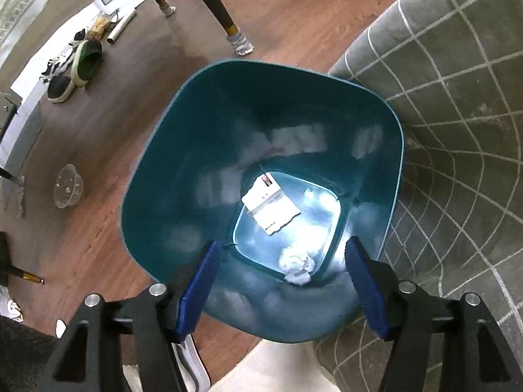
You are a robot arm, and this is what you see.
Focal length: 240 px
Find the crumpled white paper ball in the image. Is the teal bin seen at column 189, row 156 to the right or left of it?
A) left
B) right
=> A) left
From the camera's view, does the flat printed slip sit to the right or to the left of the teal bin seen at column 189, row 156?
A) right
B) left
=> A) right
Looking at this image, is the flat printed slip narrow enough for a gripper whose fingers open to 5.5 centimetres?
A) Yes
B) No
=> B) No
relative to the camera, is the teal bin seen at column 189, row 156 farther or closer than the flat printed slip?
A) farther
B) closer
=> B) closer
